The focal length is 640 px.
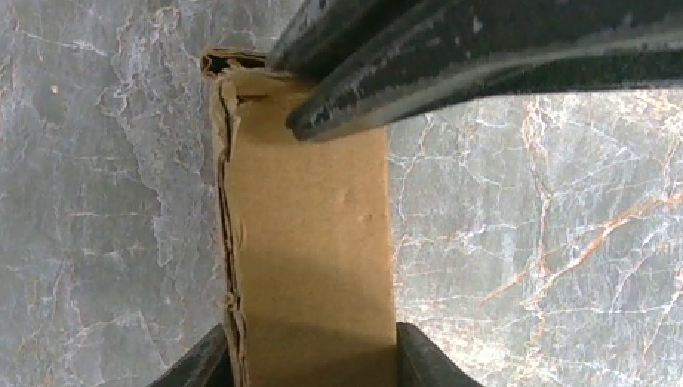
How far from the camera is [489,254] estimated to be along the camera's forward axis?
0.257 meters

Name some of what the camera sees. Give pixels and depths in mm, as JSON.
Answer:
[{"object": "box", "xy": [314, 239], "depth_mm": 116}]

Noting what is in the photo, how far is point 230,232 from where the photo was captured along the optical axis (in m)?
0.115

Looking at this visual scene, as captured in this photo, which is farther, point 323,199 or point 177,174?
point 177,174

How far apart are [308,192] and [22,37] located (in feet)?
0.573

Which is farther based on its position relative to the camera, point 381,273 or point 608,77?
point 381,273

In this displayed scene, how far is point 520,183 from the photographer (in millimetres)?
254

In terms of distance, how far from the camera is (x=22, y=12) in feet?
0.775

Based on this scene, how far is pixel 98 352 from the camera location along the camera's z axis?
254mm

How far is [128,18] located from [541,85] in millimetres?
184

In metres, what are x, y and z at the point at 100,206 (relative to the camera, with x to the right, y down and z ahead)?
(-0.094, 0.005, 0.246)

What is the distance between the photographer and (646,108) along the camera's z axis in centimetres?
25.3

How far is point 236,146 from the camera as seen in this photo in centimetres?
11.2

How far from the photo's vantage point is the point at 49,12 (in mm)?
237

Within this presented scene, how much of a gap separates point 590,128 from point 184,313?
0.175 m

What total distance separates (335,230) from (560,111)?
0.164 metres

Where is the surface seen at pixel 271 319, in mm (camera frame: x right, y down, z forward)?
(-13, 23, 116)
